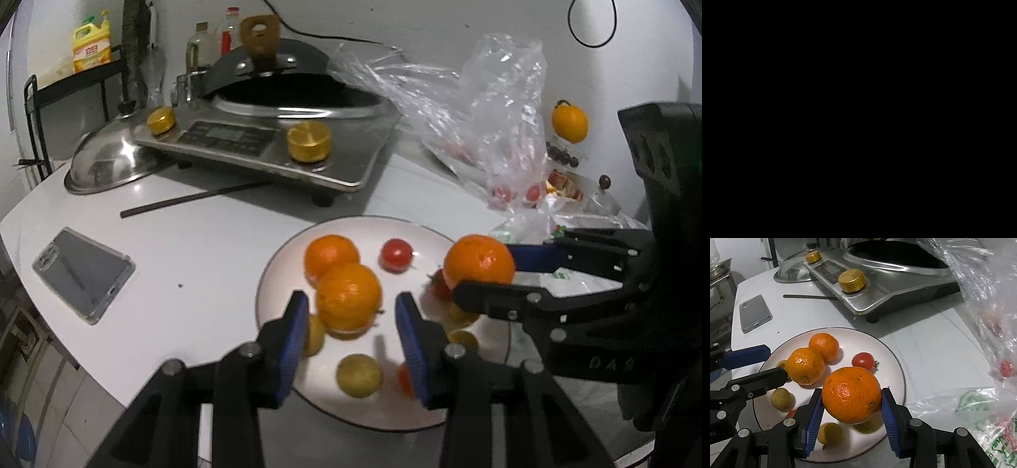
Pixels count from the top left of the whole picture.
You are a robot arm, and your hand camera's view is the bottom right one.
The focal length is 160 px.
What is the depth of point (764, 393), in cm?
11.3
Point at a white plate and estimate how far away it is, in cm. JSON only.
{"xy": [880, 346], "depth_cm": 20.3}
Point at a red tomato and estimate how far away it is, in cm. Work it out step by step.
Position in the image: (864, 361)
Endpoints: (853, 357), (876, 364)
Span in the image = sqrt((876 - 853)^2 + (364 - 357)^2) = 24 px
Physical span: about 3.0 cm
Distance = focal length * physical span / span in the image = 160 * 3.0 / 24 = 20.0 cm
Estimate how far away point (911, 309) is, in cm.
31.5
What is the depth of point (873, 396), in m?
0.10
